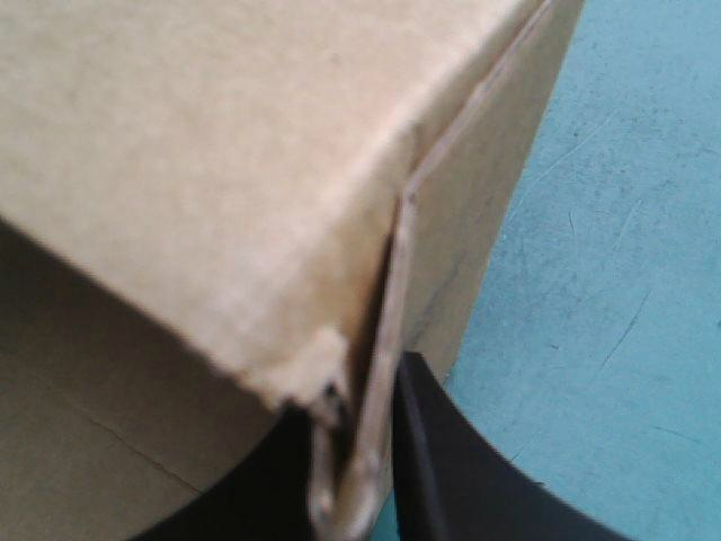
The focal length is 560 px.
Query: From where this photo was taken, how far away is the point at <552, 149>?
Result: Roughly 11.7 inches.
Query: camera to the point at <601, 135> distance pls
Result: Somewhere near 11.8 inches.
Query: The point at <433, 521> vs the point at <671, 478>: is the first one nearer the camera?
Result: yes
